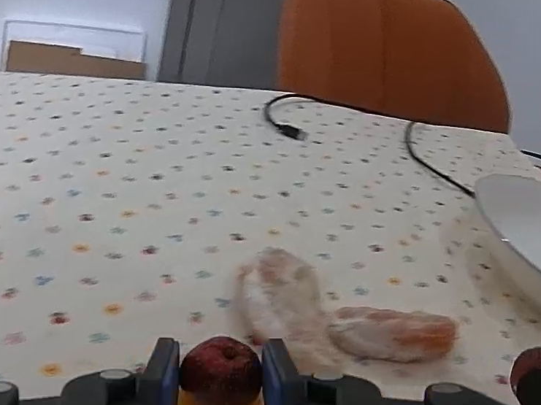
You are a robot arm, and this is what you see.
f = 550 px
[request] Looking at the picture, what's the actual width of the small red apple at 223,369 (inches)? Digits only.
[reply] 0.8
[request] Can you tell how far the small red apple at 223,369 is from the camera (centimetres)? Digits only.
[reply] 13.7
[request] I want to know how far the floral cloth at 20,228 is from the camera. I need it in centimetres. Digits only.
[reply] 29.2
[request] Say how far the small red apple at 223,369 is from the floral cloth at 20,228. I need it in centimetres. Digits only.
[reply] 19.7
